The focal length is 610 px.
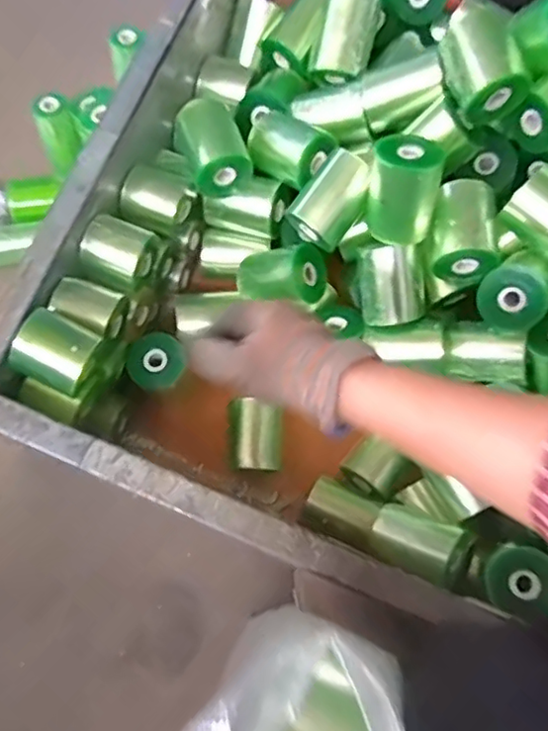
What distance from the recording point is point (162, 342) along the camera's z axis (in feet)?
2.217

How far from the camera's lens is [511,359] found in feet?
2.117

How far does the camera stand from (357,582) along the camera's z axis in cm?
49.9

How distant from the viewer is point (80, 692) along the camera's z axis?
62.5cm

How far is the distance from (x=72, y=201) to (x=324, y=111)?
314mm

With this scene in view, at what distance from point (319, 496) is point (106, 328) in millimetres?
294

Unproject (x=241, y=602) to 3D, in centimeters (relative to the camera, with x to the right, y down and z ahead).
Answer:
(-3.6, 26.6, 66.2)

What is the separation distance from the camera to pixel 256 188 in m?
0.706

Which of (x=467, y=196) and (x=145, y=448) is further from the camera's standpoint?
(x=145, y=448)

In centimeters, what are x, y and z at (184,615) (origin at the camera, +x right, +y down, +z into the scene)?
(-9.9, 27.6, 64.8)

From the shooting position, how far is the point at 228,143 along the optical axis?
659 mm

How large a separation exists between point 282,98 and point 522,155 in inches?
11.08

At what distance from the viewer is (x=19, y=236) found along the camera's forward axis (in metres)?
0.786

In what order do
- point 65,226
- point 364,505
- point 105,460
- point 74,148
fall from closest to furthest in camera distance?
point 105,460 → point 65,226 → point 364,505 → point 74,148

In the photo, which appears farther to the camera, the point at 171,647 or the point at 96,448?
the point at 171,647

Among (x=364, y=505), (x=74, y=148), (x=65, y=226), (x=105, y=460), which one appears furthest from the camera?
(x=74, y=148)

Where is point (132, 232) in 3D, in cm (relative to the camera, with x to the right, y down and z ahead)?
(-14.8, -13.7, 63.1)

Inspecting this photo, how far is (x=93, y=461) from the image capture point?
20.57 inches

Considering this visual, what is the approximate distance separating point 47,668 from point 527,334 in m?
0.619

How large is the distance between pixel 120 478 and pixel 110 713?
28.7 cm

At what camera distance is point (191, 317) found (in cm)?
72.0

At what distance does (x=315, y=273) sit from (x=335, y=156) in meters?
0.120

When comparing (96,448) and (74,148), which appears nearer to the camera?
(96,448)
